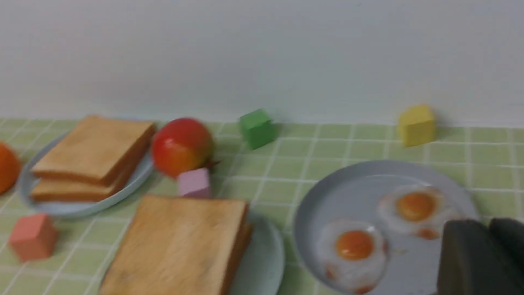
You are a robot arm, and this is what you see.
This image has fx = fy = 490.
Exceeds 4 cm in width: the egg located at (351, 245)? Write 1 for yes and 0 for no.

1

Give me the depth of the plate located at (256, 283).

49.1 cm.

